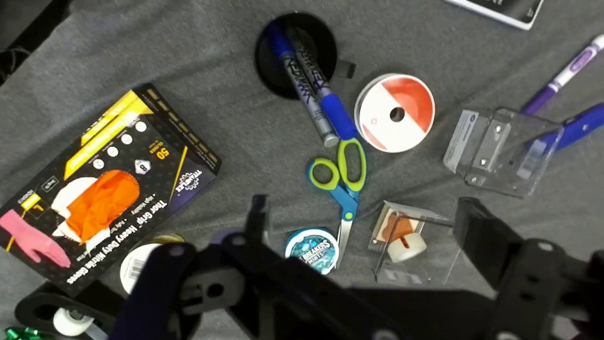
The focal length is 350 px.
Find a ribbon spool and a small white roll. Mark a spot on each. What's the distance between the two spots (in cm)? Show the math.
Ribbon spool: at (408, 101), depth ≈ 45.1 cm
Small white roll: at (412, 249), depth ≈ 49.1 cm
Offset in the image plane ≈ 20.2 cm
Depth offset = 49.1 - 45.1 = 4.0 cm
Straight-line distance = sqrt(offset in the image plane^2 + depth offset^2) = sqrt(20.2^2 + 4.0^2) = 20.6 cm
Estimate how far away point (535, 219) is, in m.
0.561
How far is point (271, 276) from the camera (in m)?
0.090
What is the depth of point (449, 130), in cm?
49.1
